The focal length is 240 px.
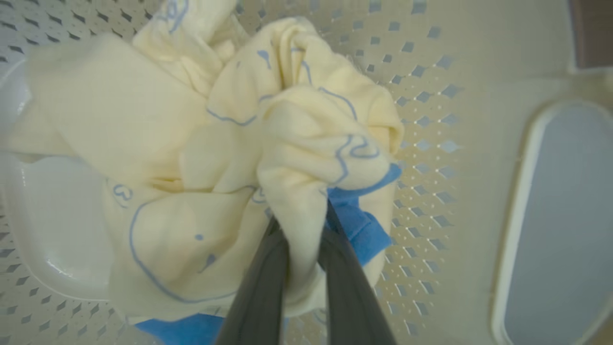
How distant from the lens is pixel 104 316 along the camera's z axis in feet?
0.52

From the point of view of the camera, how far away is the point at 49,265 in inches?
6.15

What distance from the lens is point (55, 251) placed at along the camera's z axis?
15.6 centimetres

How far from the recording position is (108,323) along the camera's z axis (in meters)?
0.16
